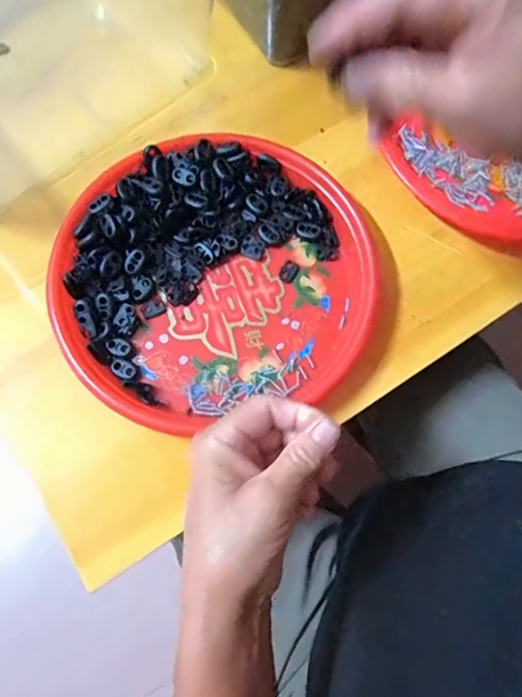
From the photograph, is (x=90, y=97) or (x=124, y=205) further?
(x=90, y=97)

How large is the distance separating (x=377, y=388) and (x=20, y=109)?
0.396m

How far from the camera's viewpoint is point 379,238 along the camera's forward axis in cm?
40.8

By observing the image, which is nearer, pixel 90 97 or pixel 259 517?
pixel 259 517

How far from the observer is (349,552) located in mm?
421

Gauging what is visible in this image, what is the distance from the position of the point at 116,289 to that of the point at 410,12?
257 millimetres

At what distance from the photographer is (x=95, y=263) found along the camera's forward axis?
1.216 feet

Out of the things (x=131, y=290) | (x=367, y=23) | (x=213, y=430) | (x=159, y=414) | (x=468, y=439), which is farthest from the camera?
(x=468, y=439)

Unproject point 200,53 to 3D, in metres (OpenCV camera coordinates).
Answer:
(-0.056, -0.274, 0.459)

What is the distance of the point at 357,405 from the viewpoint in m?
0.392

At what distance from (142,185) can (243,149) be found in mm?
85

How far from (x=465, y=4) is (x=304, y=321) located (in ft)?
0.735

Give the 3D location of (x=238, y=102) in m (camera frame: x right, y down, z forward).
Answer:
(-0.021, -0.225, 0.452)

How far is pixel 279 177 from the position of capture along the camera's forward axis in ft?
1.315

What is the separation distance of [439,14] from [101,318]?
275mm

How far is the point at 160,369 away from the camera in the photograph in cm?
36.7

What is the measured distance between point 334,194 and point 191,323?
152mm

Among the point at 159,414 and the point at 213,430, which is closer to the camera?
the point at 213,430

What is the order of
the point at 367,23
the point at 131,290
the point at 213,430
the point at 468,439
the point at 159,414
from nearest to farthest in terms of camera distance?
the point at 367,23 → the point at 213,430 → the point at 159,414 → the point at 131,290 → the point at 468,439

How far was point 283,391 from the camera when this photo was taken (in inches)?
14.23

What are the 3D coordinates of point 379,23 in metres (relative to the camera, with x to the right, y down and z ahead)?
(0.049, -0.135, 0.206)

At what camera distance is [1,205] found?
41.4 cm

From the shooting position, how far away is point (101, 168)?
1.418ft
